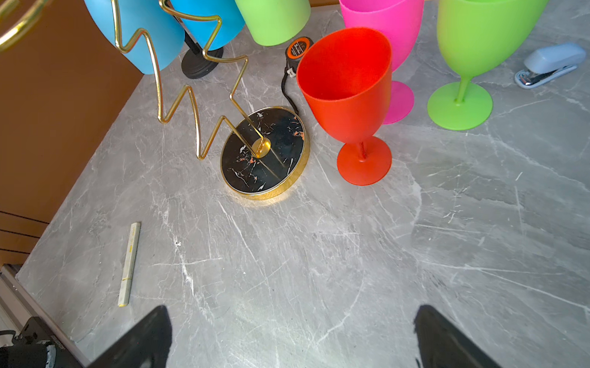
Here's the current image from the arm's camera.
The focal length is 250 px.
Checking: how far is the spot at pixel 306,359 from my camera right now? Around 29.2 centimeters
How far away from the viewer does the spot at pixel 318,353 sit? Around 29.0 centimeters
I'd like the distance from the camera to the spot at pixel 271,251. Around 35.6 centimeters
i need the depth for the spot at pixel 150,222 Around 46.2 centimeters
